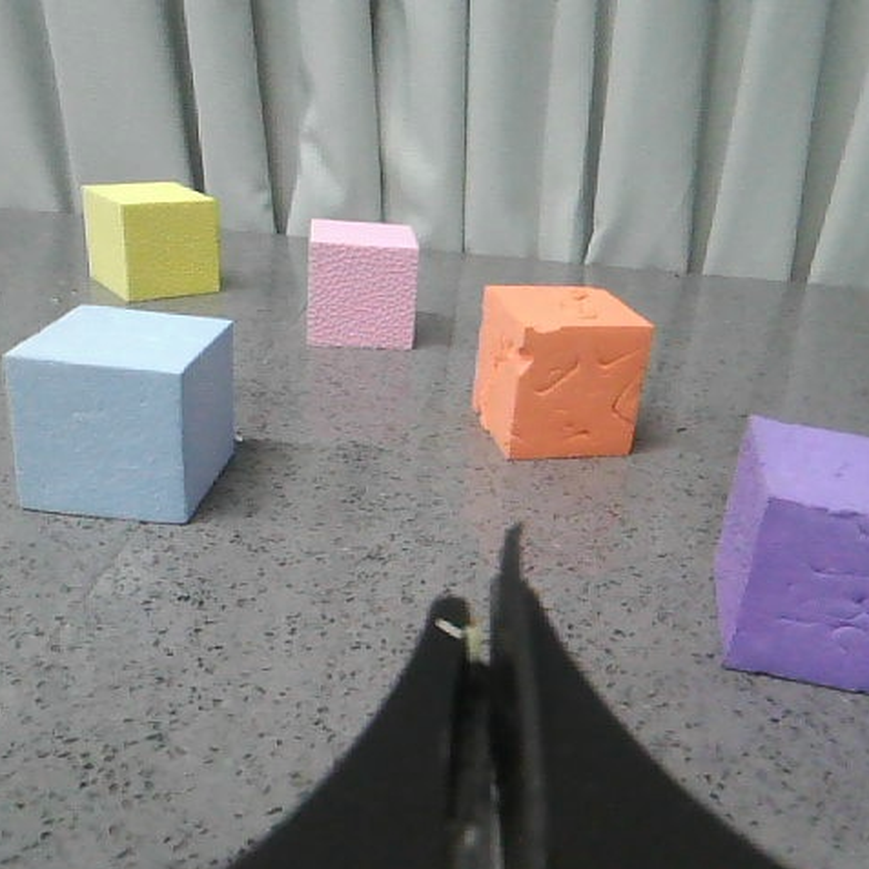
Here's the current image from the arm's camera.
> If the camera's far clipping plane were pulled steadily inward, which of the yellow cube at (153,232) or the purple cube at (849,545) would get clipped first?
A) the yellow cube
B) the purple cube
A
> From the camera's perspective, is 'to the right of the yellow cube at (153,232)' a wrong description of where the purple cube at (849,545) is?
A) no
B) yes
A
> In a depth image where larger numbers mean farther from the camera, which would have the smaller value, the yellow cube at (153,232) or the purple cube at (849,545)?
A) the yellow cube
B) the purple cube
B
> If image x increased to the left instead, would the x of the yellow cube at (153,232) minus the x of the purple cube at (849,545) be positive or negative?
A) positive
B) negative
A
